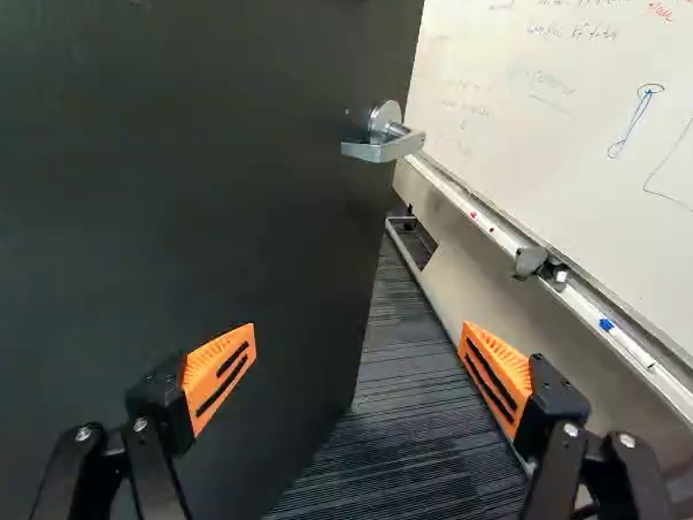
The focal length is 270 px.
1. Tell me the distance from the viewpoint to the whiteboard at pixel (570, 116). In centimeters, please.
68.7
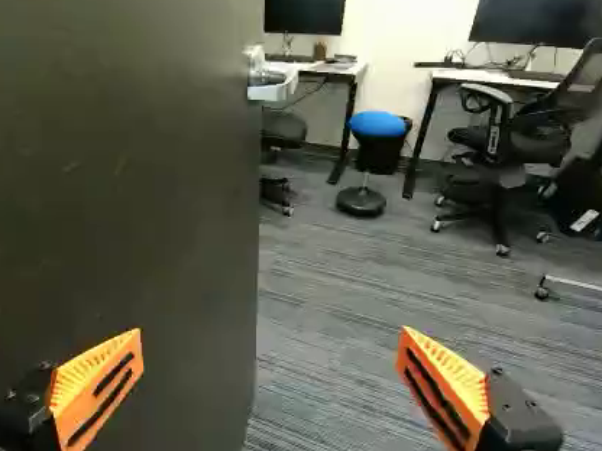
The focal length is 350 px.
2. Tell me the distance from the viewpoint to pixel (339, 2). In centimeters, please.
253.1
